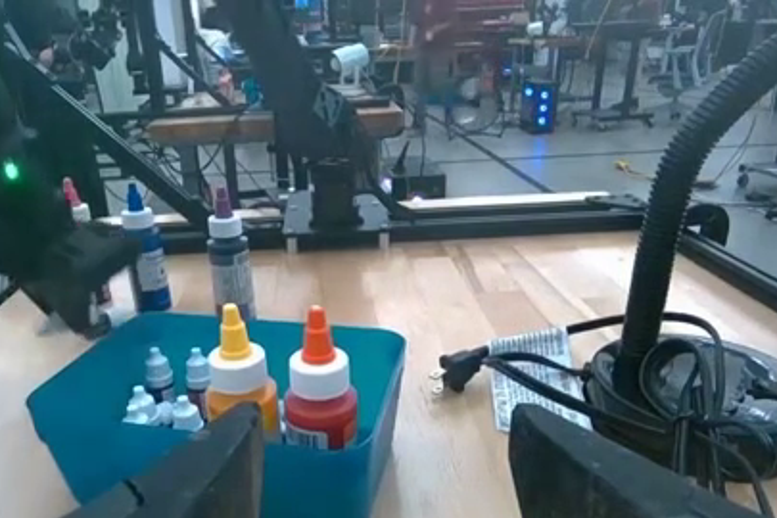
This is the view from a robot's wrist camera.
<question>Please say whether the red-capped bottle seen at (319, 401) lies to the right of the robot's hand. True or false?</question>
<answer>False</answer>
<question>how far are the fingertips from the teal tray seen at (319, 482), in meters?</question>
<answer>0.174m</answer>
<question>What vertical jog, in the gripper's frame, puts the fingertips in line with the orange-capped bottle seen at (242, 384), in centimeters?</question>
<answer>Down: 5.9cm</answer>
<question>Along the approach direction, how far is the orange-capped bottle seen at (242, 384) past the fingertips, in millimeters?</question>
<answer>161mm</answer>
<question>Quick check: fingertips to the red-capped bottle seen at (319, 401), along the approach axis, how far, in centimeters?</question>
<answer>15.0cm</answer>
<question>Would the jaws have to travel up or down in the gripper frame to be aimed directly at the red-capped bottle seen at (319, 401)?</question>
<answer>Down</answer>
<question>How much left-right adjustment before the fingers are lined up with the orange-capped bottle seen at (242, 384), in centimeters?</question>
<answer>Left: 5.0cm</answer>
